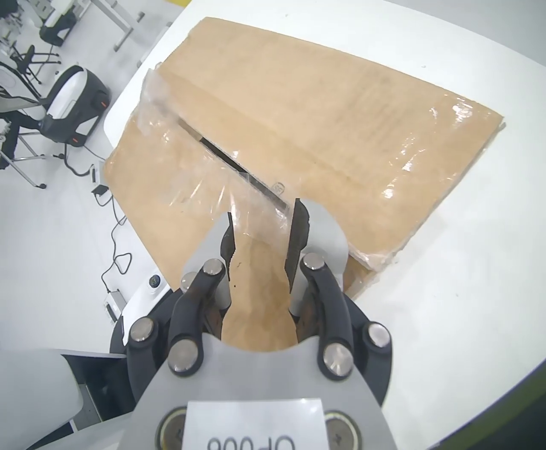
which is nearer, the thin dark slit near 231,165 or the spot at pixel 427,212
spot at pixel 427,212
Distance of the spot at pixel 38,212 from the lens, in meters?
2.05
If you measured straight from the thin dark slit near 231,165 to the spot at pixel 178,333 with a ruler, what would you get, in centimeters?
13
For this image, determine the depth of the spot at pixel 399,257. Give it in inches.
10
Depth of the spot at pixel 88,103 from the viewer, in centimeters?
168
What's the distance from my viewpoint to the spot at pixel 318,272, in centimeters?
8
